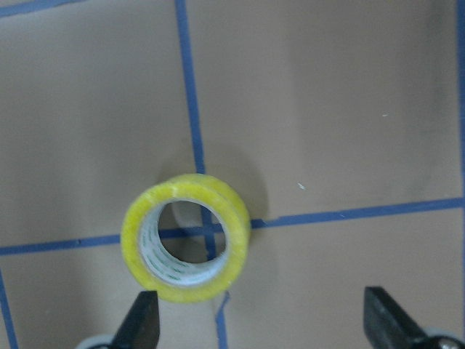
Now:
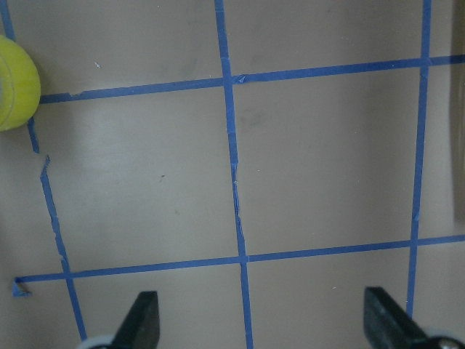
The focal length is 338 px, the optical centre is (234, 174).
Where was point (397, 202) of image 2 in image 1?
out of view
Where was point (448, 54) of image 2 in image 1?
out of view
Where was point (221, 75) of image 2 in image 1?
[461, 195]
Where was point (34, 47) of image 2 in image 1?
[225, 167]
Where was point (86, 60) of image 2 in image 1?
[286, 180]
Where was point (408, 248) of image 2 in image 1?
out of view
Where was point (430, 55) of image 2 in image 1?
out of view
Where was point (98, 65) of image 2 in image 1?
[301, 186]
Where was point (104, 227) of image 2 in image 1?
out of view
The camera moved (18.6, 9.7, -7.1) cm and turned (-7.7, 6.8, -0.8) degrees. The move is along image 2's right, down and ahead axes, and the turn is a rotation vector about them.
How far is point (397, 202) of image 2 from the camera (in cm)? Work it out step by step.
Match in image 1: out of view, so can't triangulate
Depth by eye ≈ 45.6 cm
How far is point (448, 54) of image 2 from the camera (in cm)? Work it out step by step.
Match in image 1: out of view, so can't triangulate
Depth by eye ≈ 40.4 cm
